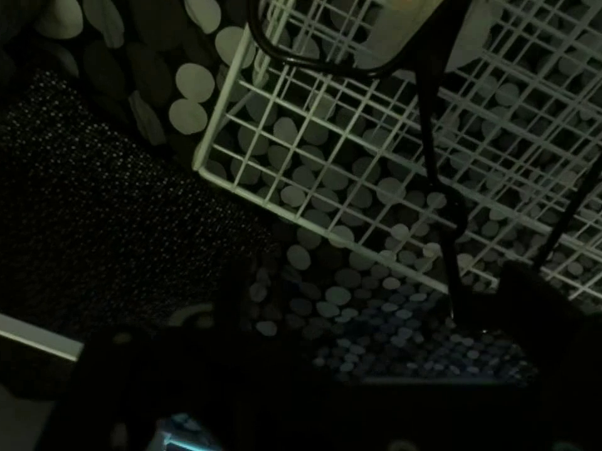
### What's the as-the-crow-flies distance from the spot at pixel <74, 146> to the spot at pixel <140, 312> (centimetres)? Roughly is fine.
29 cm

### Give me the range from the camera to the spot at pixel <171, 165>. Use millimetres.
700 mm

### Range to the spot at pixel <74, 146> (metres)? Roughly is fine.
0.64 m

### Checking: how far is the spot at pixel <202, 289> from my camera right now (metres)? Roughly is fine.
0.74 m

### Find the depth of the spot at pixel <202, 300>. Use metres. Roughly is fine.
0.75 m

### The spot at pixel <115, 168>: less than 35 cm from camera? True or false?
False

